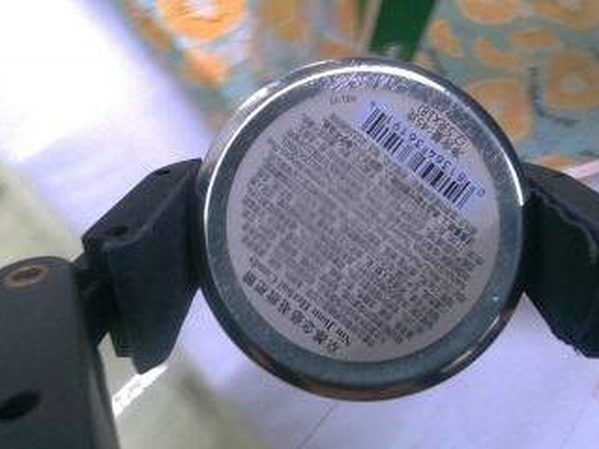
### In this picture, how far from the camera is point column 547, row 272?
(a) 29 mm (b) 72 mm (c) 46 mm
(b) 72 mm

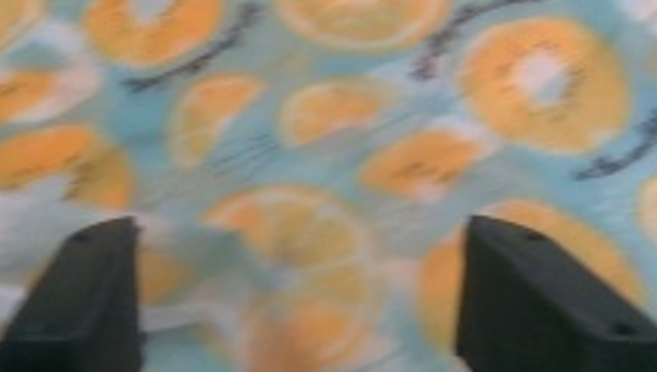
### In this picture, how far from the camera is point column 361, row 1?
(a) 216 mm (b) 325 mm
(a) 216 mm

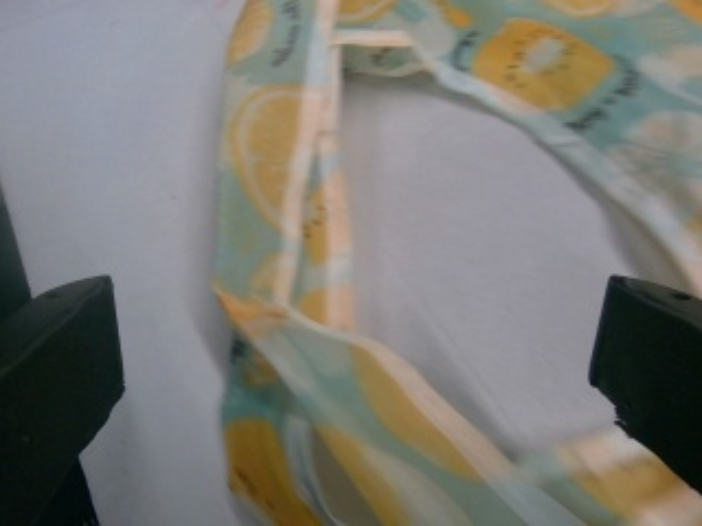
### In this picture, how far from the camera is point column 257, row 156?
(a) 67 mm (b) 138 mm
(b) 138 mm

